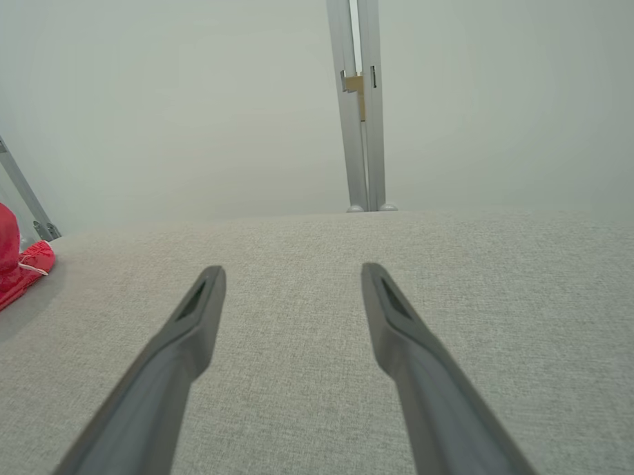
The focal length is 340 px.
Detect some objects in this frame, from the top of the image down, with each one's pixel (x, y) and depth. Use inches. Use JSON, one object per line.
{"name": "metal frame post", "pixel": [341, 35], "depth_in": 22.2}
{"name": "metal frame post", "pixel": [374, 97], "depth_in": 23.5}

